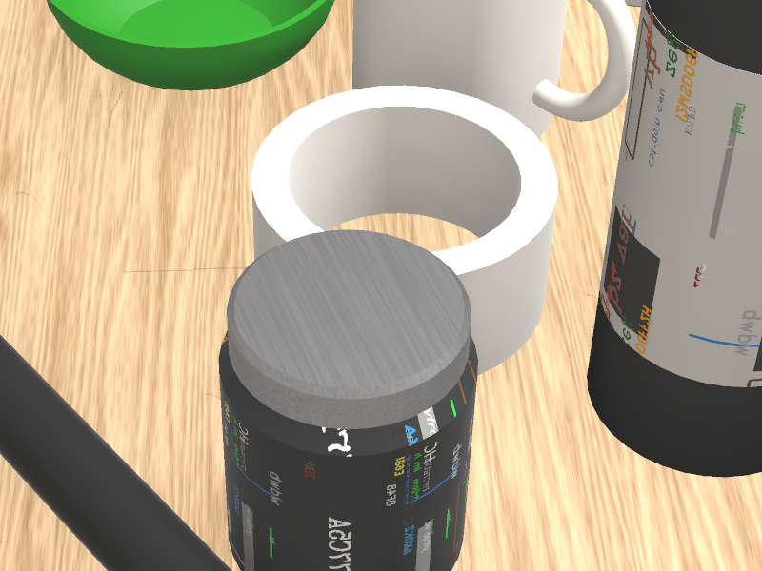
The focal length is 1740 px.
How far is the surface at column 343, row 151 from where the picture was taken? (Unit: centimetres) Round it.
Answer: 60
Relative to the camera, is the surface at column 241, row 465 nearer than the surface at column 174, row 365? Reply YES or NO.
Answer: YES
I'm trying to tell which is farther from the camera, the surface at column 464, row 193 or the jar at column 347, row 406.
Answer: surface at column 464, row 193
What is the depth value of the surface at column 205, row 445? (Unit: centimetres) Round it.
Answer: 54
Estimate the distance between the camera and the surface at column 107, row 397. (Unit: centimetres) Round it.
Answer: 56
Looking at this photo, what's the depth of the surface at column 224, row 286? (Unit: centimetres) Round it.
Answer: 60
